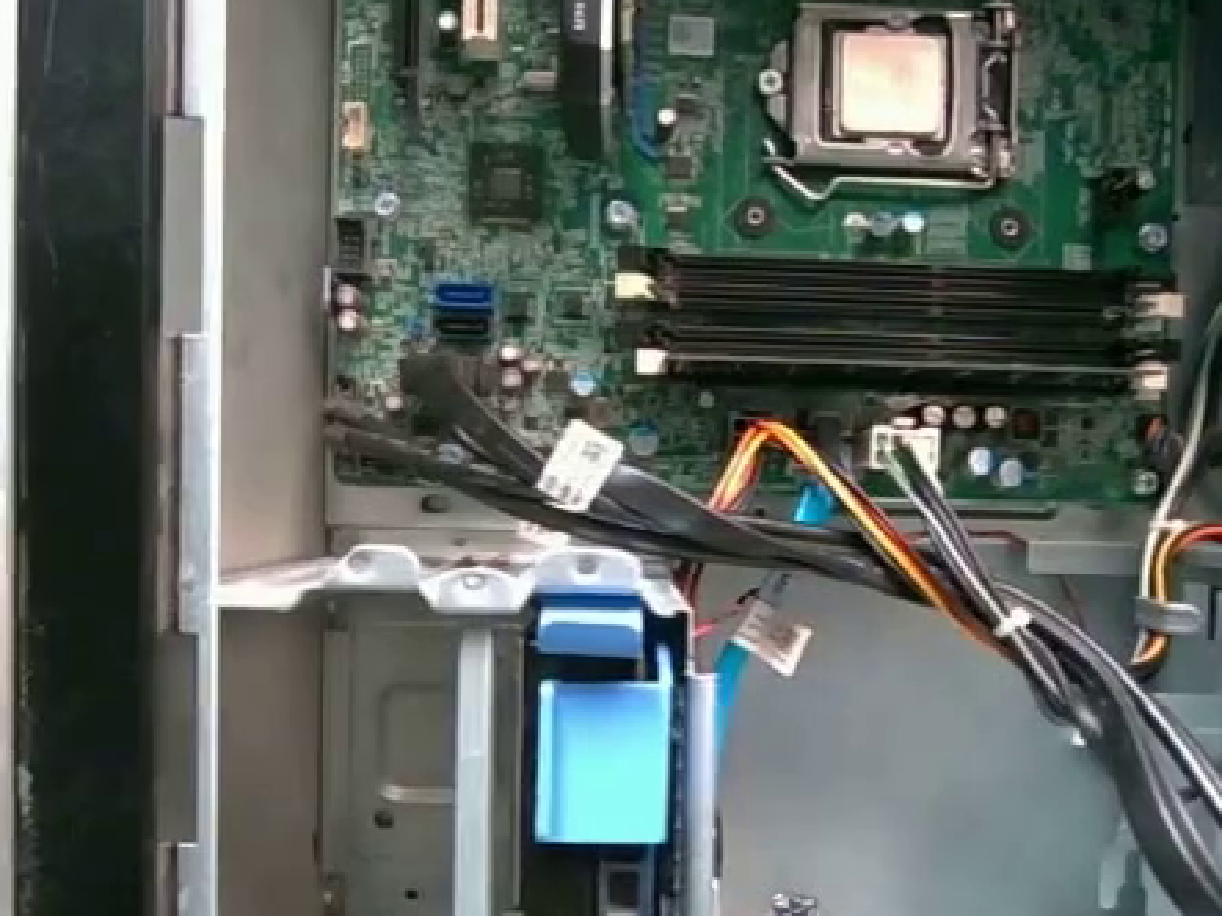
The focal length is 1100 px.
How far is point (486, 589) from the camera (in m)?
0.174
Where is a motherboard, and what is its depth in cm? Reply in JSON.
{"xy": [713, 150], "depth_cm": 31.2}
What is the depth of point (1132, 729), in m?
0.245
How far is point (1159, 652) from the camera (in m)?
0.293
